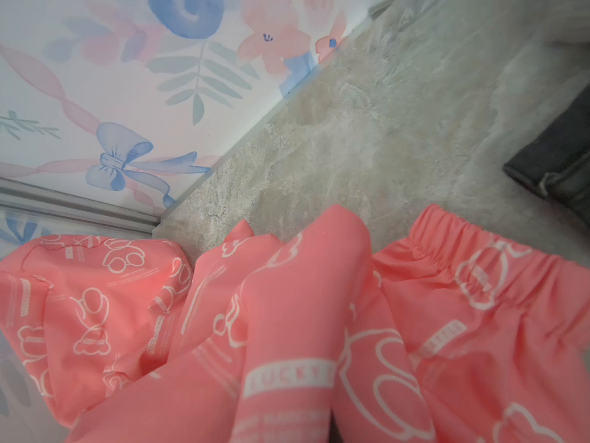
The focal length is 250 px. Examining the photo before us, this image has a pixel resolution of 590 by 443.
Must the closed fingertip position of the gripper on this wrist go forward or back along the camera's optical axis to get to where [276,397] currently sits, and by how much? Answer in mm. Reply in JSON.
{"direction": "back", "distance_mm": 32}

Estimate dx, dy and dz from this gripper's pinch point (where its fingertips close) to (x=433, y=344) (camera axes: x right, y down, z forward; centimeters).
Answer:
(6.4, -0.2, 1.7)

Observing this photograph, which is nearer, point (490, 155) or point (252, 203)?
point (490, 155)

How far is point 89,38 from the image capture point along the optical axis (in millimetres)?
221

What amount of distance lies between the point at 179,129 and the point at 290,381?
13.06 inches

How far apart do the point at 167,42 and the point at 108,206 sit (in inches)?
12.03

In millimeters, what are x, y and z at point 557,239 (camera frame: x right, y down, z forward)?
(122, 8, 119)

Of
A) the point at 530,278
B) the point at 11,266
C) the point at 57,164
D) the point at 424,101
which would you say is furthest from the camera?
the point at 57,164

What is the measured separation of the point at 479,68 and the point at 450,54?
0.023 metres

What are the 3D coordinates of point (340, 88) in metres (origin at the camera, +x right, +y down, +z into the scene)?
(0.040, -0.111, 0.226)

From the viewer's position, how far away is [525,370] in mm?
96

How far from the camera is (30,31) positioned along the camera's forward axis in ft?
0.685

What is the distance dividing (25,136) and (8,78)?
79 mm

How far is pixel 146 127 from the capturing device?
0.308m

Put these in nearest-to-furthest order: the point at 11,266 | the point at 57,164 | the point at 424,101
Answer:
the point at 424,101, the point at 11,266, the point at 57,164

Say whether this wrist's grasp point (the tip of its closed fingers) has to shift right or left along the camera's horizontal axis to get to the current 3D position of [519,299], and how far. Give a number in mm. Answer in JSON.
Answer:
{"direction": "right", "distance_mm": 97}

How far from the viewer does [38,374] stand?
218 mm

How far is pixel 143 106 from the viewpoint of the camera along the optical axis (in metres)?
0.284

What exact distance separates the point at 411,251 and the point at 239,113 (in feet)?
0.856

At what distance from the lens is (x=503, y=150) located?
0.140m

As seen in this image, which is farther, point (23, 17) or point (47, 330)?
point (47, 330)

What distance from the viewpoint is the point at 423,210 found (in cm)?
15.2

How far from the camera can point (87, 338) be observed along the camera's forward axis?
241 millimetres

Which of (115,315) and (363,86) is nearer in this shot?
(363,86)

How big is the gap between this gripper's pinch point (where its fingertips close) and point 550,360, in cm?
9.9

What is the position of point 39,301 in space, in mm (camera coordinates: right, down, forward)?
(-254, 73, 235)

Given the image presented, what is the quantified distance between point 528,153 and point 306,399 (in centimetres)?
13.4
